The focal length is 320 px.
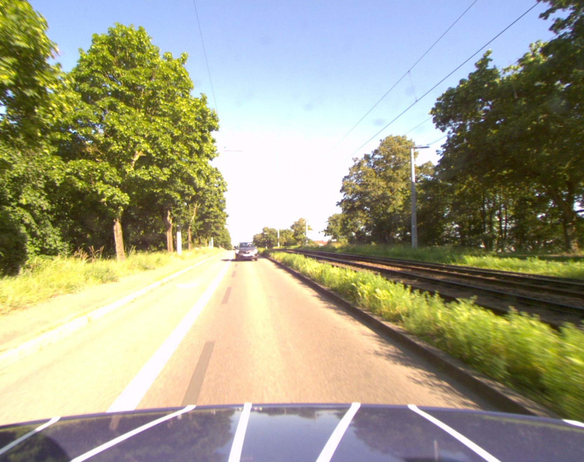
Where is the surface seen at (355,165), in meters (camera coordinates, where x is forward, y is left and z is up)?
(41.57, -7.36, 8.06)

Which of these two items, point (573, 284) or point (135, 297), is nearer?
point (135, 297)

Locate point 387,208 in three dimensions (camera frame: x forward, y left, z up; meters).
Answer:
(39.85, -10.86, 2.52)

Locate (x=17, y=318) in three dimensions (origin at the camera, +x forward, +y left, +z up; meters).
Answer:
(6.19, 6.06, -1.93)

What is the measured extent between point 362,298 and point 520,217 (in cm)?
3705

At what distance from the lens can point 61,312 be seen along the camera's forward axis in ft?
22.2

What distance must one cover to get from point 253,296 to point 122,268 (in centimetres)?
904

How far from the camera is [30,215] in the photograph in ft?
43.2

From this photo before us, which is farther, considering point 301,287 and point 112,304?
point 301,287

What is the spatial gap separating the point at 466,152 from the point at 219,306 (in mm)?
24778

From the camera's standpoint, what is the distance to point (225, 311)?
24.6ft

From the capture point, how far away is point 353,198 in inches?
1645

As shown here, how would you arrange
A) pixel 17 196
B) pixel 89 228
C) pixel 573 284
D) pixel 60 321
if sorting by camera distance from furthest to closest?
1. pixel 89 228
2. pixel 17 196
3. pixel 573 284
4. pixel 60 321

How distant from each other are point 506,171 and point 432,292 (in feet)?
74.3

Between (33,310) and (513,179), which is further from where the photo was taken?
(513,179)

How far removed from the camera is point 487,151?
23584 mm

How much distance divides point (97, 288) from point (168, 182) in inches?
327

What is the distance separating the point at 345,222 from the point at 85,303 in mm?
66474

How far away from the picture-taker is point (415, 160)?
38.8m

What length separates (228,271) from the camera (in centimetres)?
1716

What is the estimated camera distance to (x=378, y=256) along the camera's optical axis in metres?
24.9

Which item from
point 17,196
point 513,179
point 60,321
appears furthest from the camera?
point 513,179

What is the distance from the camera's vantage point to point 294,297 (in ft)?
30.3
